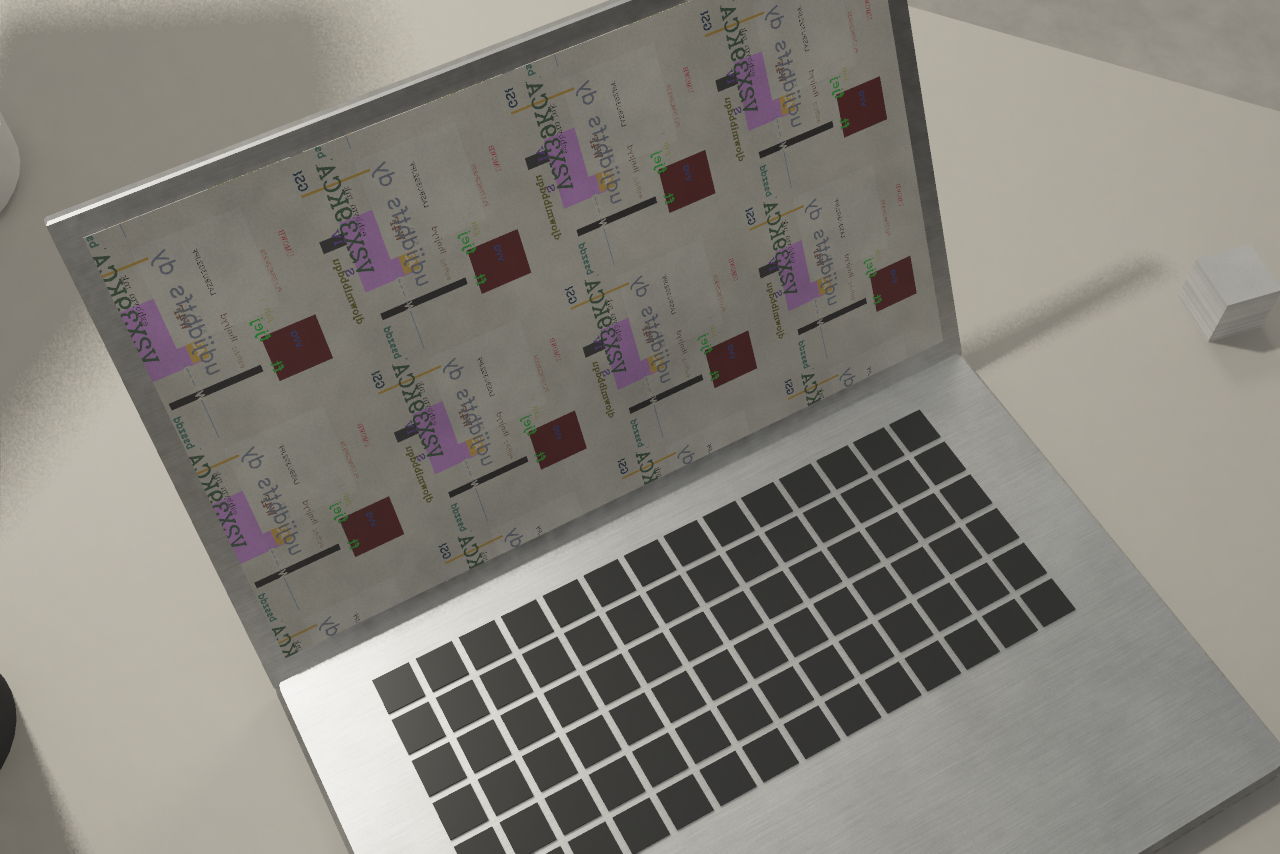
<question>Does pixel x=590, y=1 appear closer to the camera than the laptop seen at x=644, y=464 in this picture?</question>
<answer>no</answer>
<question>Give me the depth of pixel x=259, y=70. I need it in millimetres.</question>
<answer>793</answer>
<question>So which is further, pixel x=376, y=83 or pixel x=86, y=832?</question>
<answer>pixel x=376, y=83</answer>
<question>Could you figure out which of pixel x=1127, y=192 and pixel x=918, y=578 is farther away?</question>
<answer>pixel x=1127, y=192</answer>
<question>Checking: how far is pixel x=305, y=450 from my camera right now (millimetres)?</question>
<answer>560</answer>
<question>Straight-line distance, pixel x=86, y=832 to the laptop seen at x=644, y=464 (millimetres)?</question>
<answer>262</answer>
